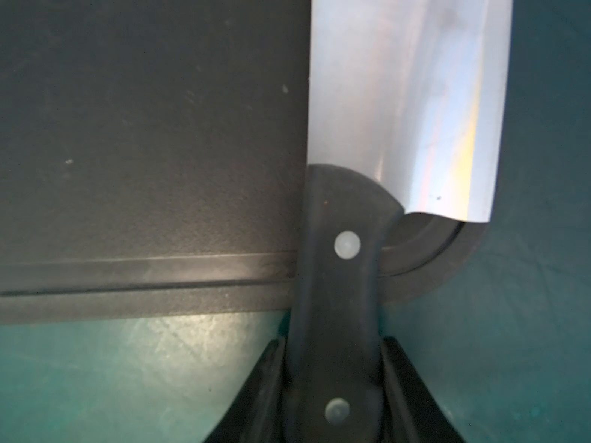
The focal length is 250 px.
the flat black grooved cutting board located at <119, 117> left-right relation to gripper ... left
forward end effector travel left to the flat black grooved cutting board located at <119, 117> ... 3 centimeters
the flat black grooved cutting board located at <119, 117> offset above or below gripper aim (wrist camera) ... up: 8 centimeters
